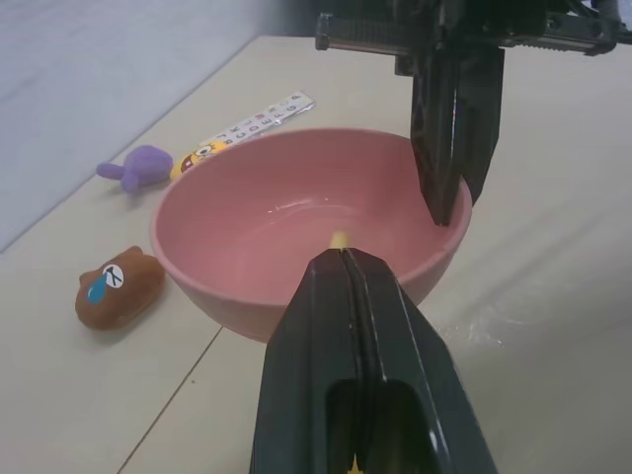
What's the distance from my viewpoint to the printed strip @ (258,123)? -> 625 mm
How much distance separates the camera from the surface at (286,347)? -> 63 mm
Of the small purple toy @ (139,165) and the brown plush @ (118,285), which has the smaller depth? -> the brown plush
Which is nearest the camera out of the surface at (187,43) and the surface at (262,225)? -> the surface at (262,225)
What's the depth of the surface at (264,259) in this frame? -> 193 mm
farther from camera: the surface at (306,179) than the surface at (415,308)? -> yes
What depth does the camera see the surface at (188,80) at? -> 773 mm
Can you measure the brown plush @ (118,285) to the small purple toy @ (139,165)? -> 231 mm
